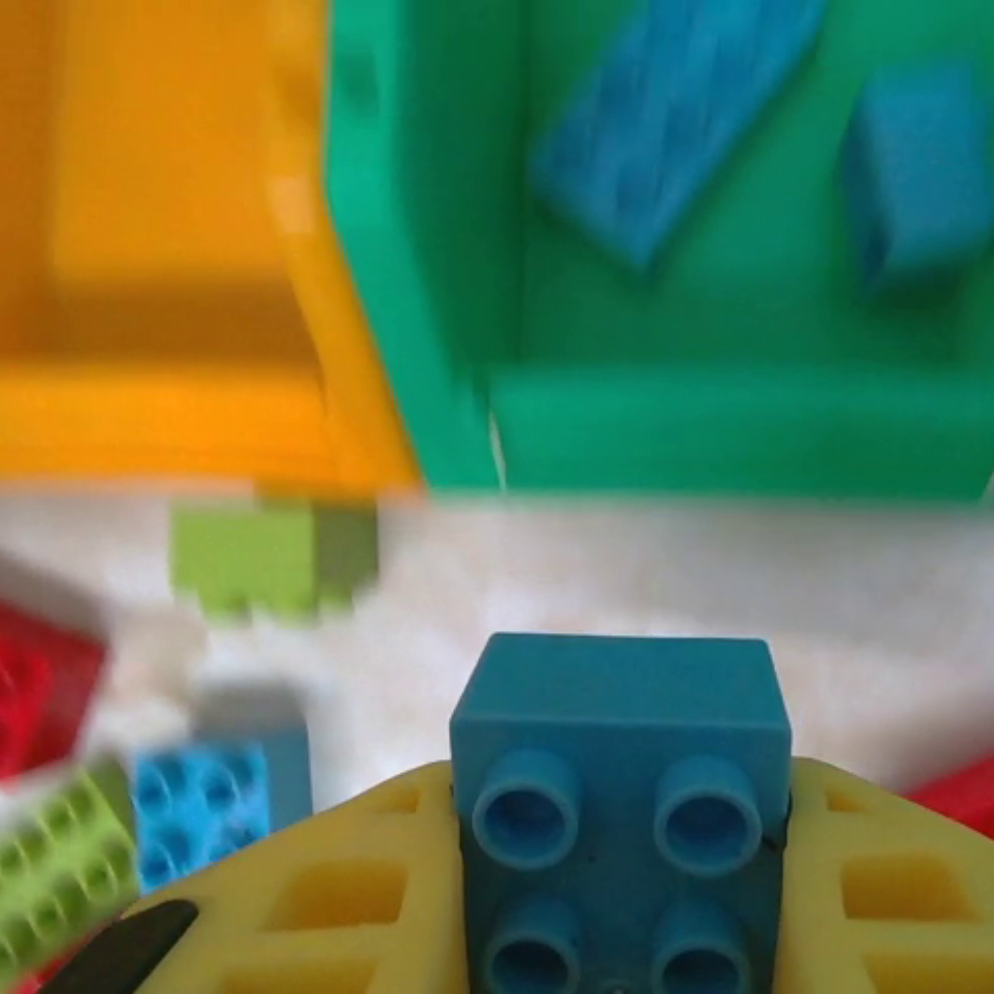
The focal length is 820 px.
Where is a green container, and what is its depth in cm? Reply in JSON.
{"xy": [587, 392], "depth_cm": 14.1}
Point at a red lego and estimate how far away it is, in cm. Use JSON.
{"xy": [25, 674], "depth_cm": 18.3}
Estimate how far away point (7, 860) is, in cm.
19.6
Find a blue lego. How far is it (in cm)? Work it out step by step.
Location: (922, 185)
Endpoints: (899, 72), (942, 274)
Apparent size = √((942 - 899)² + (274 - 72)²) = 207 px
Real size ≈ 3.8 cm
Depth = focal length · real size / apparent size = 820 · 3.8 / 207 = 15.1 cm
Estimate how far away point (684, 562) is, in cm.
18.5
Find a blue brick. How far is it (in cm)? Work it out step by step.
Location: (680, 88)
Endpoints: (614, 47), (738, 140)
Apparent size = √((738 - 614)² + (140 - 47)²) = 155 px
Real size ≈ 3.1 cm
Depth = focal length · real size / apparent size = 820 · 3.1 / 155 = 16.4 cm
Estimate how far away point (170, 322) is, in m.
0.196
